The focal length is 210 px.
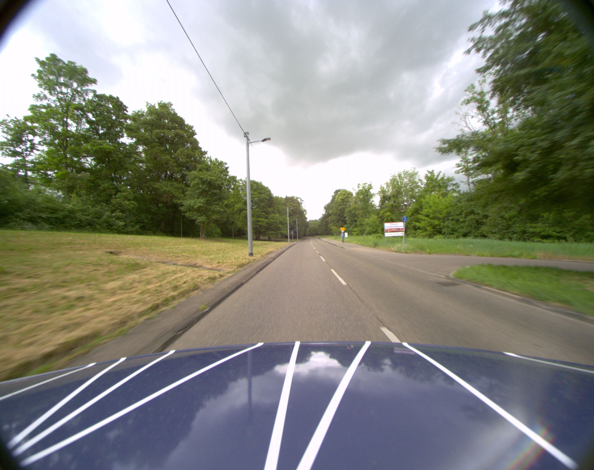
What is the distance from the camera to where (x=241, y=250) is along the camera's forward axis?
1868cm

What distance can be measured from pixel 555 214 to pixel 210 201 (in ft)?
81.3

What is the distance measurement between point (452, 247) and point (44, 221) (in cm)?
3112

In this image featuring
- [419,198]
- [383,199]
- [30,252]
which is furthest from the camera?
[383,199]

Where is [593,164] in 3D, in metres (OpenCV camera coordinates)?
(6.38, -1.57, 4.50)

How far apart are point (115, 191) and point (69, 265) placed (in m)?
19.9

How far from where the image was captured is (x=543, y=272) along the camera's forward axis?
713 cm

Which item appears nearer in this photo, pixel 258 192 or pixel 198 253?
pixel 198 253

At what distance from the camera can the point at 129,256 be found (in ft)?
32.1

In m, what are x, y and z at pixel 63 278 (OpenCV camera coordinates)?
(-6.17, 1.09, 5.48)

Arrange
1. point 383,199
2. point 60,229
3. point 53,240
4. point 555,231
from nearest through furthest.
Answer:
point 53,240, point 60,229, point 555,231, point 383,199

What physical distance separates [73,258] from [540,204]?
57.9ft

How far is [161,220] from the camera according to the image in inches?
1237

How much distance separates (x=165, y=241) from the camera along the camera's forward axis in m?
17.0

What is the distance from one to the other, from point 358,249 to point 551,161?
16043 mm

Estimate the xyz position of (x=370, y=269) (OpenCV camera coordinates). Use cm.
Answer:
(324, 145, 937)

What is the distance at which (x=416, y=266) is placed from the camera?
9782 mm

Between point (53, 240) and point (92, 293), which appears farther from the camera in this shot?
point (53, 240)

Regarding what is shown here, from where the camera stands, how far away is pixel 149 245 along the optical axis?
1344 cm

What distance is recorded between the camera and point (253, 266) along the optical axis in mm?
11647

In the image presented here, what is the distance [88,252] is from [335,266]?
11051mm

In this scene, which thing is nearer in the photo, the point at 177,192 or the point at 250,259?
the point at 250,259

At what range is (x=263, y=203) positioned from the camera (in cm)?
5246
